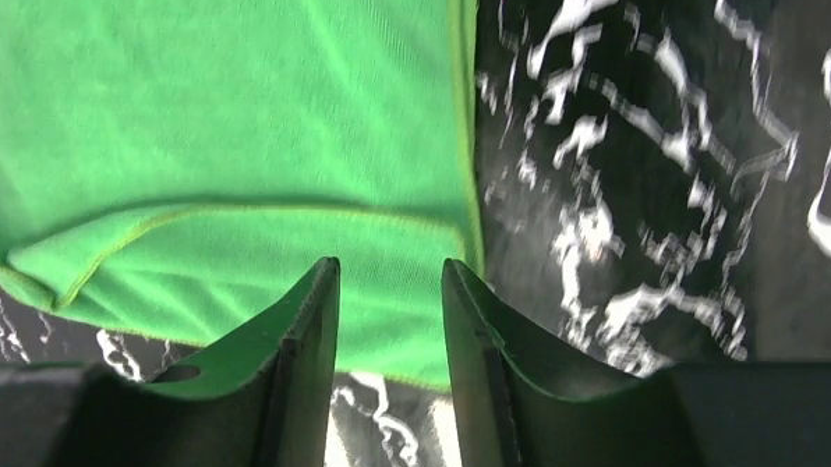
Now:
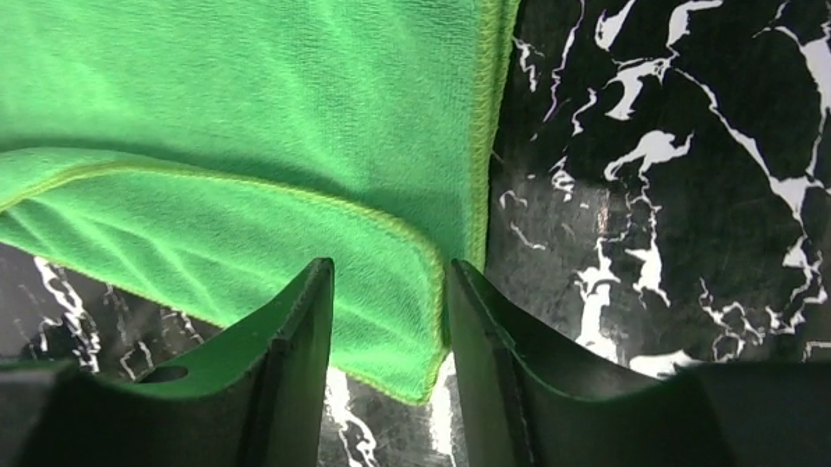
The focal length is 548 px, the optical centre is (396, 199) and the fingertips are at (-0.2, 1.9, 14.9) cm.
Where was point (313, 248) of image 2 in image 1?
[350, 261]
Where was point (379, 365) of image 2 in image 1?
[413, 360]
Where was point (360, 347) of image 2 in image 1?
[395, 346]
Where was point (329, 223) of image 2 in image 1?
[364, 237]
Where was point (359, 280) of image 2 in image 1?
[388, 280]
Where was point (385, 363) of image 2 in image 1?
[418, 356]
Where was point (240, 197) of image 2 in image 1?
[290, 228]
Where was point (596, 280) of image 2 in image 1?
[566, 245]
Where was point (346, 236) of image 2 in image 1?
[378, 245]
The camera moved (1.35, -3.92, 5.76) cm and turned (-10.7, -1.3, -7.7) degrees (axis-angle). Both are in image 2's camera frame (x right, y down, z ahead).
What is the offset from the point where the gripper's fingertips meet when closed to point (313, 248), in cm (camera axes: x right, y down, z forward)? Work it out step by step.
Same point in image 1: (350, 261)
Lens distortion: small
With the camera's turn undone = (350, 261) rotated by (10.7, 1.3, 7.7) degrees = (362, 153)
Parallax in y = 153 − 248 = -95 px
Pixels from centre = 153 − 199 = -46 px
Depth = (focal length × move down − pixels from centre × move ahead) ÷ parallax = (548 × (-3.92) − (-46) × 5.76) ÷ (-95) = (-2148.16 − (-264.96)) ÷ (-95) = -1883.2 ÷ (-95) = 19.8 cm
Right of the camera = (x − centre x) × depth ÷ focal length = (313 − 396) × 19.8 ÷ 548 = -3.0 cm
Down from the camera = (y − centre y) × depth ÷ focal length = (248 − 199) × 19.8 ÷ 548 = 1.8 cm
Offset = (right, down, depth) − fingertips = (-3.0, 1.8, 19.8) − (-0.2, 1.9, 14.9) = (-2.8, -0.1, 4.9) cm
Between the fingers? no
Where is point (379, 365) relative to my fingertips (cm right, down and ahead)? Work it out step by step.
Same point in image 1: (413, 360)
Lens distortion: small
With the camera's turn undone = (413, 360) rotated by (10.7, 1.3, 7.7) degrees = (410, 255)
Parallax in y = 255 − 365 = -110 px
Pixels from centre = 255 − 199 = 56 px
Depth = (focal length × move down − pixels from centre × move ahead) ÷ parallax = (548 × (-3.92) − 56 × 5.76) ÷ (-110) = (-2148.16 − 322.56) ÷ (-110) = -2470.72 ÷ (-110) = 22.5 cm
Right of the camera = (x − centre x) × depth ÷ focal length = (379 − 396) × 22.5 ÷ 548 = -0.7 cm
Down from the camera = (y − centre y) × depth ÷ focal length = (365 − 199) × 22.5 ÷ 548 = 6.8 cm
Offset = (right, down, depth) − fingertips = (-0.7, 6.8, 22.5) − (-0.2, 1.9, 14.9) = (-0.5, 4.9, 7.6) cm
Between the fingers? no
